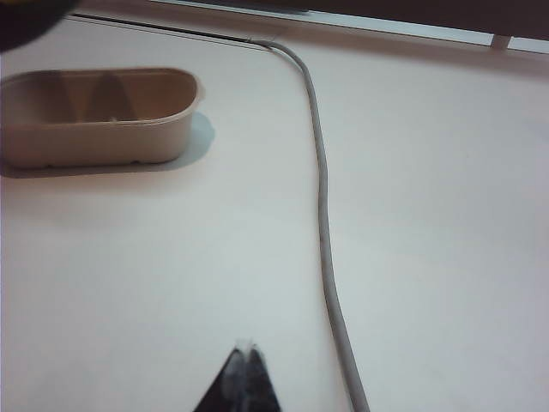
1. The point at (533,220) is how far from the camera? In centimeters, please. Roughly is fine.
Somewhere near 29 cm.
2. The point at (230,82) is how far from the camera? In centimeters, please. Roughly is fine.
Somewhere near 47 cm.
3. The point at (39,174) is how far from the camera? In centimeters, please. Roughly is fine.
Somewhere near 33 cm.
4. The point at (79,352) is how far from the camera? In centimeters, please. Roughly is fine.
Somewhere near 21 cm.
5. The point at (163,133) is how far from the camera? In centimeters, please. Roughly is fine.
Somewhere near 31 cm.
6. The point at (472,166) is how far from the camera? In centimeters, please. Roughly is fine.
Somewhere near 34 cm.
